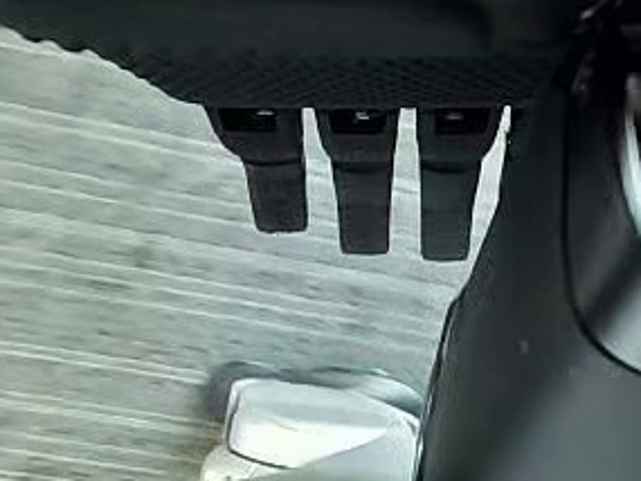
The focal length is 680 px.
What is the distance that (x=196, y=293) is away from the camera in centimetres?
67.3

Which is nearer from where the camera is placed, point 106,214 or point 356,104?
point 356,104

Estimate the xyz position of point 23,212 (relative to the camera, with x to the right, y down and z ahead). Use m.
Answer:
(-0.272, -0.027, 0.684)

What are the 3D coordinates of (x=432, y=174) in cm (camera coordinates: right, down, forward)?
(2.5, -1.5, 14.9)

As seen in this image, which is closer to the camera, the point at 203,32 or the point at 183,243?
the point at 203,32

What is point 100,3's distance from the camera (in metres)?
0.060

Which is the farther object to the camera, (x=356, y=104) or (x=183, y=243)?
(x=183, y=243)

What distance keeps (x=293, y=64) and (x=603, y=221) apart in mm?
40

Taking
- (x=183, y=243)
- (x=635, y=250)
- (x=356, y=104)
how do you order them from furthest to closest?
(x=183, y=243), (x=356, y=104), (x=635, y=250)

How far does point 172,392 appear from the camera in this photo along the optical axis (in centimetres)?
68.8

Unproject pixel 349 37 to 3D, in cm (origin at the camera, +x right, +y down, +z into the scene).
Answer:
(0.3, -1.8, 6.0)

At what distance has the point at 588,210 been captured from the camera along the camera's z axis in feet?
0.183

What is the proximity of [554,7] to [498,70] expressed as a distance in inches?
0.63

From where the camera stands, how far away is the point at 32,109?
670mm

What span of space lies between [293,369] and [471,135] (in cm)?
56.5

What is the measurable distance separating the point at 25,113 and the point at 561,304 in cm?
68.7

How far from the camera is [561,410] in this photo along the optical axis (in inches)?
2.62

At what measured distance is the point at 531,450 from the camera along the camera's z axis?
0.074m

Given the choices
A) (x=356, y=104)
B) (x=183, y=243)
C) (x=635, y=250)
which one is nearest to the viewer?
(x=635, y=250)

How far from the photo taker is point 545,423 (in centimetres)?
6.9

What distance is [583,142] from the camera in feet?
0.184

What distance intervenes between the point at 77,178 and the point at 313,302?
247 mm

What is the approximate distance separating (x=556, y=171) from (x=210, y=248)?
2.033 feet
